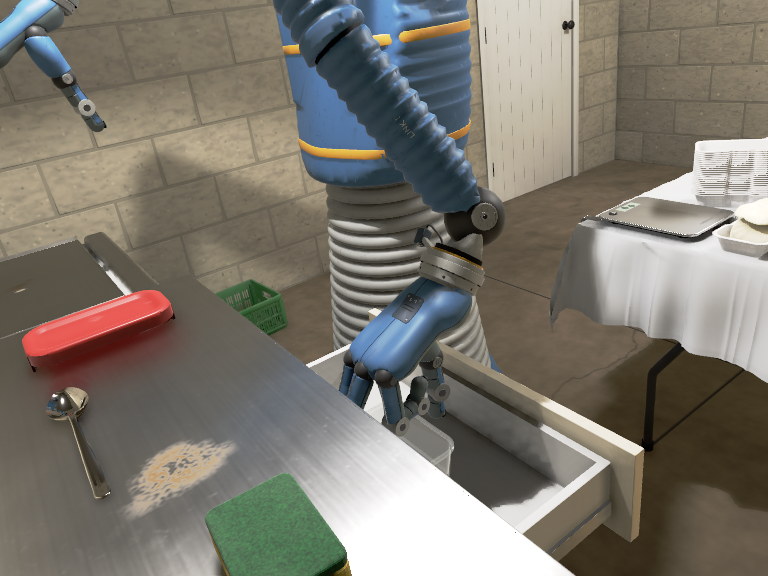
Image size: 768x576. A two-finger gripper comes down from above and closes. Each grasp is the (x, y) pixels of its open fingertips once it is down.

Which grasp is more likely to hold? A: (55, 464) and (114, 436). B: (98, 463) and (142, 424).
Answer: A

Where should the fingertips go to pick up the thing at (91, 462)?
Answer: [[66, 454], [101, 438]]

